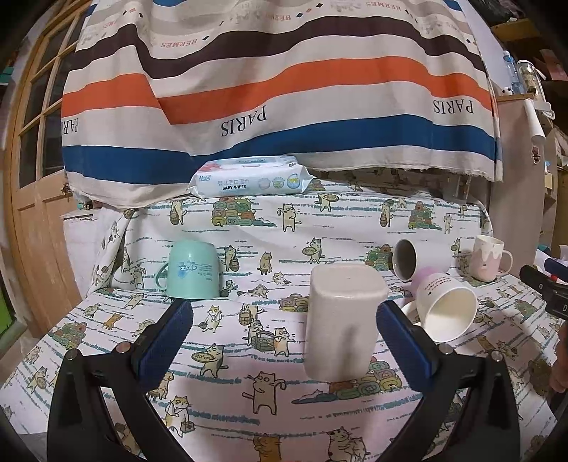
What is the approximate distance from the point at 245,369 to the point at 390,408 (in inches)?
5.95

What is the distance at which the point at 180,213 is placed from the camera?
0.355 metres

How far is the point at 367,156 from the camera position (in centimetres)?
41.5

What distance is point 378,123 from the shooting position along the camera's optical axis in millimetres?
377

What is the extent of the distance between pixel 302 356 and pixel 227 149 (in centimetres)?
42.4

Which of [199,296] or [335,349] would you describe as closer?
[335,349]

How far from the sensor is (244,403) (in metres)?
0.153

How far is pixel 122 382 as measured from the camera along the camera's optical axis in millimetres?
43

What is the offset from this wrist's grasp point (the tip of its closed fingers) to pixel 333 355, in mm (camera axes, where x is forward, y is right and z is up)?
(40, 45, -70)

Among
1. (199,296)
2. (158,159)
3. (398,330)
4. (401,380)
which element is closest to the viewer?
(398,330)

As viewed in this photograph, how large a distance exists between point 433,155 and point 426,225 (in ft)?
0.567

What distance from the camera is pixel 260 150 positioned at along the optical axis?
1.447 feet

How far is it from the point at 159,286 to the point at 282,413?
297mm

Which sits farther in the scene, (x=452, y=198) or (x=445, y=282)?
(x=452, y=198)

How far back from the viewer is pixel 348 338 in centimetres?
16.4

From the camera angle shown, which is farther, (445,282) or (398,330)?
(445,282)

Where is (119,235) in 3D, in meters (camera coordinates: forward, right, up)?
(0.315, -0.298, 0.004)

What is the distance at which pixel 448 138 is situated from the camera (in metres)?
0.380

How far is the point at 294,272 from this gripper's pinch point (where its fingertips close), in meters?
0.288

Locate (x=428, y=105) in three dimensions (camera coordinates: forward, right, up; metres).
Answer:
(0.340, 0.325, 0.295)

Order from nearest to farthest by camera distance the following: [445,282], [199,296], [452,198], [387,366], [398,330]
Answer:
[398,330]
[387,366]
[445,282]
[199,296]
[452,198]

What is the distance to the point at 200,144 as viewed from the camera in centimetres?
40.8

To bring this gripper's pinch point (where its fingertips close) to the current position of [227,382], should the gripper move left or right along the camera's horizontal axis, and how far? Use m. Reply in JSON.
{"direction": "left", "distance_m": 0.055}

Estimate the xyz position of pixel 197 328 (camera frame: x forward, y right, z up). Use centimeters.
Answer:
(25.8, -11.5, -12.2)

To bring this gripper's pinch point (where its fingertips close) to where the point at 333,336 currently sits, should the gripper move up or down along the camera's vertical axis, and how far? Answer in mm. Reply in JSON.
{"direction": "down", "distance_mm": 47}

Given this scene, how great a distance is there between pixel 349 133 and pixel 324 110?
71mm

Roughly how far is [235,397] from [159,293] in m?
0.259
